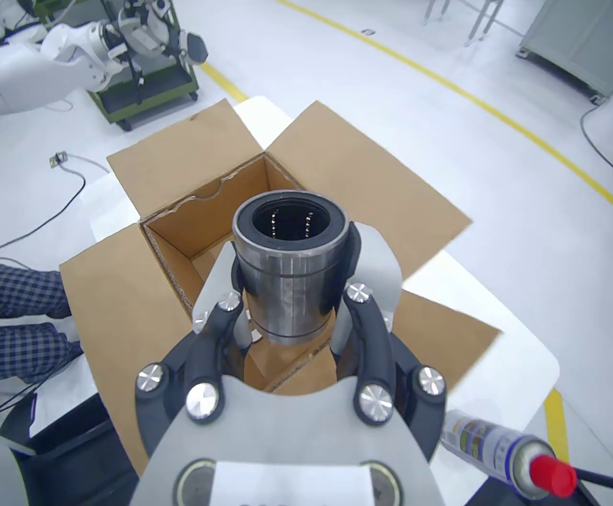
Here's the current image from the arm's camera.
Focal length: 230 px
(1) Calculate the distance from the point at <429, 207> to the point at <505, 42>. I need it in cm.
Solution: My estimate is 382.5 cm.
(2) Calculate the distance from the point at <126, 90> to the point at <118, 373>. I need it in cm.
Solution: My estimate is 192.4 cm.
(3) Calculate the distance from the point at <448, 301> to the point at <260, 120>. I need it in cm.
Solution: My estimate is 64.9 cm.
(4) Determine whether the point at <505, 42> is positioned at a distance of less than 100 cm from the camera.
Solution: no
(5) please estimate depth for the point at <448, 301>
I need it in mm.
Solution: Estimated at 436 mm.
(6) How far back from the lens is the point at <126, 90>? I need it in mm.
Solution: I'd estimate 1455 mm.
